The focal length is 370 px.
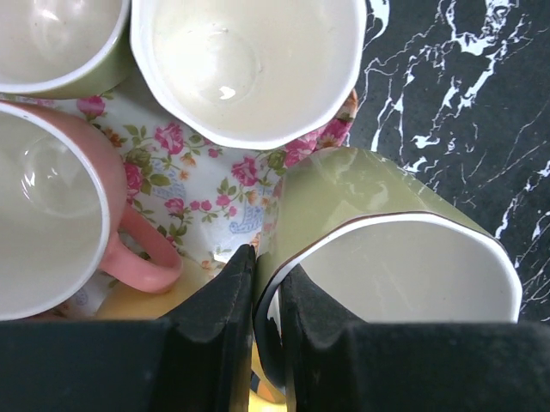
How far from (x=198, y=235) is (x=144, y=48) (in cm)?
14.9

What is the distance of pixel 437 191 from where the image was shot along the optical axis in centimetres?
29.6

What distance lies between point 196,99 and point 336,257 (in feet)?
0.435

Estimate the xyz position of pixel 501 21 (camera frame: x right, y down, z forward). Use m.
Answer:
(0.168, -0.137, 0.275)

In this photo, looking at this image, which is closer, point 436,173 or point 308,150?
point 308,150

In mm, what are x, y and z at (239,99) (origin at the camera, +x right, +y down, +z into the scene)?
(-22, -67, 234)

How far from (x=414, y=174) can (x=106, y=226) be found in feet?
0.753

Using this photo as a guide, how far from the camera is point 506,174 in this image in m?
0.307

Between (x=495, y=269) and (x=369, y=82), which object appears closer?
(x=495, y=269)

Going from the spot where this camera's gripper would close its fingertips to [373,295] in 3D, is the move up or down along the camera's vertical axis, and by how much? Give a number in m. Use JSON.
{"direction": "down", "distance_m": 0.020}

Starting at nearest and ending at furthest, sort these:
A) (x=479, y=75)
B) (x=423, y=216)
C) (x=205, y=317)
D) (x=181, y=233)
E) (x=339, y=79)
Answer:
1. (x=205, y=317)
2. (x=423, y=216)
3. (x=339, y=79)
4. (x=181, y=233)
5. (x=479, y=75)

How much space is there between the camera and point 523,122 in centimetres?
30.0

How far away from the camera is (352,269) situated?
166 millimetres

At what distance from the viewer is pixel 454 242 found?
0.422 ft

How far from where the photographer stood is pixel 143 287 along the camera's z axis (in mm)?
160

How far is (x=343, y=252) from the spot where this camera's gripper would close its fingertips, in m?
0.039

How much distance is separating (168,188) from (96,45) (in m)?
0.093

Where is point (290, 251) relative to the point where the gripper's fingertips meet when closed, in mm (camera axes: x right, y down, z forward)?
(8, -6, -43)

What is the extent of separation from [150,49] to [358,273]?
0.402ft

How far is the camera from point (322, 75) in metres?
0.150

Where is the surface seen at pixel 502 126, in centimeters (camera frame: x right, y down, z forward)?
(18.1, -6.3, 29.6)

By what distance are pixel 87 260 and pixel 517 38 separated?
1.076 ft

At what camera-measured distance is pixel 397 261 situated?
154 mm

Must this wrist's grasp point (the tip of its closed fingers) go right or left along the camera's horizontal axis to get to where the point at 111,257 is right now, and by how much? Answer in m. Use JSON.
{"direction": "left", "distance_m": 0.065}

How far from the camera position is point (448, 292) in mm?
138

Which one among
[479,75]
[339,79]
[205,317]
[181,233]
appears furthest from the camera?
[479,75]

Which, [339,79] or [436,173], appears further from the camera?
[436,173]
